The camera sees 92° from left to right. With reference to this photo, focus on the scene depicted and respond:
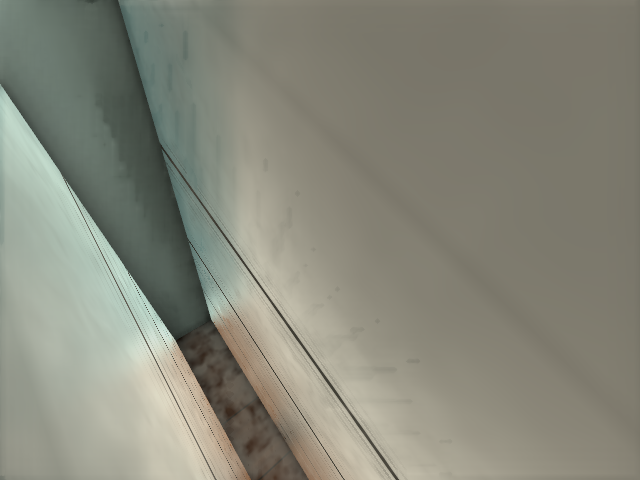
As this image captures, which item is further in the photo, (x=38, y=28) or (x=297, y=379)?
(x=297, y=379)

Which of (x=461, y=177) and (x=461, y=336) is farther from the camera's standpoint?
(x=461, y=336)

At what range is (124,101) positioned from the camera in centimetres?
30.4

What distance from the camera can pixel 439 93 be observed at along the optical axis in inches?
3.00

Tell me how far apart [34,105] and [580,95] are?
0.36 metres

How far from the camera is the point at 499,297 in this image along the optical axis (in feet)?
0.29

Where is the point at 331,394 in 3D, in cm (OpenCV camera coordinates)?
(1.0, 13.1, 26.3)

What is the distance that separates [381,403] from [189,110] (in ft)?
0.78

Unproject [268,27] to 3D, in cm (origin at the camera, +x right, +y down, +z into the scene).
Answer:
(-1.9, -7.9, 11.6)

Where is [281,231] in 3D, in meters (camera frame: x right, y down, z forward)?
(-0.024, -0.005, 0.192)

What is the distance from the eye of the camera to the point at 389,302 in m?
0.13

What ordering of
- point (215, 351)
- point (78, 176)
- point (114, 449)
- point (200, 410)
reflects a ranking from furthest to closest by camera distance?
point (215, 351)
point (200, 410)
point (78, 176)
point (114, 449)

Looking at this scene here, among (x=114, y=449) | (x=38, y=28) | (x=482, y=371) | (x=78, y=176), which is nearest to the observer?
(x=114, y=449)

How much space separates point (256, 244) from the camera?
0.798 ft

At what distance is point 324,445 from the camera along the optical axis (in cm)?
38.5

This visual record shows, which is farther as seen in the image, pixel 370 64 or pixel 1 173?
pixel 1 173

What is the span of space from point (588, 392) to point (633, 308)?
0.099ft

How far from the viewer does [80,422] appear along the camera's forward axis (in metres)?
0.07

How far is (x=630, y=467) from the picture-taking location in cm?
8.0

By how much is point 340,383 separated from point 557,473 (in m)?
0.15

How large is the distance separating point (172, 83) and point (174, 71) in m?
0.02

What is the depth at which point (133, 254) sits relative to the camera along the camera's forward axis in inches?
18.52

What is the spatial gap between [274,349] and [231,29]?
1.049 ft
